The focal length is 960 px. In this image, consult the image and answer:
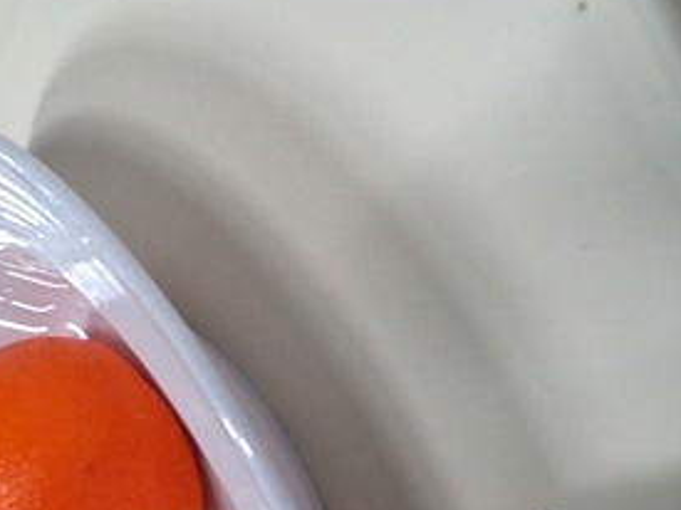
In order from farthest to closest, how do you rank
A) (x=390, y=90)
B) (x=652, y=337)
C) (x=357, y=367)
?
(x=357, y=367), (x=390, y=90), (x=652, y=337)

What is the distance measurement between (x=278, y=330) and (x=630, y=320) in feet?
0.290

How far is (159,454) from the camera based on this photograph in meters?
0.215

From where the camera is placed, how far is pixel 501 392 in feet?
0.497

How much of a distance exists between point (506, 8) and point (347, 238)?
0.055m

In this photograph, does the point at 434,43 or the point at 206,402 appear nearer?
the point at 434,43

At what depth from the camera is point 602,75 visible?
118mm

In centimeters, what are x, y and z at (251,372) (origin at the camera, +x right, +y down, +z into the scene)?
(-2.0, 2.7, 21.3)

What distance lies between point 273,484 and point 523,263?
56 mm

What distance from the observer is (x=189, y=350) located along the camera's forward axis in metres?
0.162

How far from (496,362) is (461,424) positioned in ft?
0.056

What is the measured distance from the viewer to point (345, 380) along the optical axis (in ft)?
0.609

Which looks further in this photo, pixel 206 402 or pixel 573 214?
pixel 206 402

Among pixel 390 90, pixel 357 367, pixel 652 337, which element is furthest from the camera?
pixel 357 367

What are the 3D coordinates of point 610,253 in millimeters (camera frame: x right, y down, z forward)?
(35, 0, 126)

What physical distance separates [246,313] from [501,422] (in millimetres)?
71

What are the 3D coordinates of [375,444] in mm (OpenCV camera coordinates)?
(7, 37, 184)

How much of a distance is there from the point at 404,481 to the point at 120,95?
0.104 meters

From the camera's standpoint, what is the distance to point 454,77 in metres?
0.138

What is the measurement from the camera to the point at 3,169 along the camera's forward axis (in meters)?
0.192

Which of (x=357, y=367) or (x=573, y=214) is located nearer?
(x=573, y=214)

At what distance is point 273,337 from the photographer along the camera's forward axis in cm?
20.1

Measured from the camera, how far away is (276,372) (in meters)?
0.205
